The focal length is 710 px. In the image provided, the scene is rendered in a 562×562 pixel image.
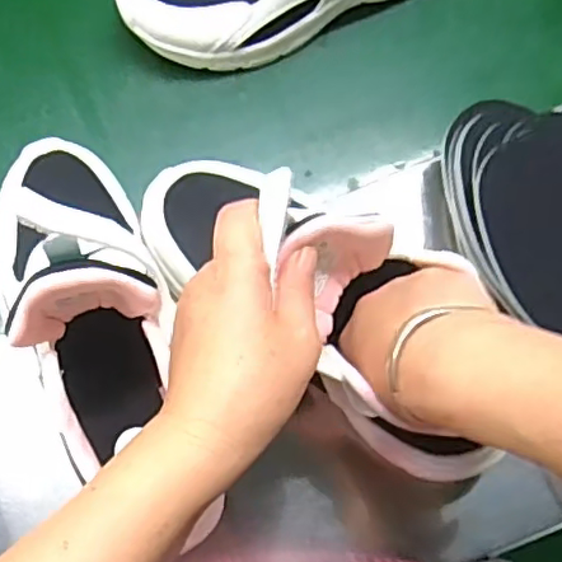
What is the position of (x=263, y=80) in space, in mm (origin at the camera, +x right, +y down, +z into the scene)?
(-16, -135, 518)

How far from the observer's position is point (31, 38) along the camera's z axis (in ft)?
1.62

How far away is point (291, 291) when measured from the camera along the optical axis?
1.044 feet

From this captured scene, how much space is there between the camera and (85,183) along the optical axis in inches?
15.91

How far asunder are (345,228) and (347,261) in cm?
3.3

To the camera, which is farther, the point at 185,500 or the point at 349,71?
the point at 349,71

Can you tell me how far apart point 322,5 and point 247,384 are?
0.31 m

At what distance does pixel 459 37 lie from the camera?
1.807ft

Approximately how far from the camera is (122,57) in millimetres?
506

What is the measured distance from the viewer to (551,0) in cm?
56.6

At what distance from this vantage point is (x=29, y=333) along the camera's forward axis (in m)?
0.31

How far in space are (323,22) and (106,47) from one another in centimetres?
14.8

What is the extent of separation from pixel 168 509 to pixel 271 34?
1.146 feet

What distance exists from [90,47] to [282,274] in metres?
0.27

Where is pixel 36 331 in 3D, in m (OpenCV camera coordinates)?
(-0.115, 0.023, 0.322)

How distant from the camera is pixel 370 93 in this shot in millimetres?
532

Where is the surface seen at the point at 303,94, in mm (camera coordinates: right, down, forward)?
(11, -125, 523)

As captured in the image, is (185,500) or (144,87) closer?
(185,500)

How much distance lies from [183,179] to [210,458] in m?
0.19

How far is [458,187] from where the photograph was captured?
0.46 meters
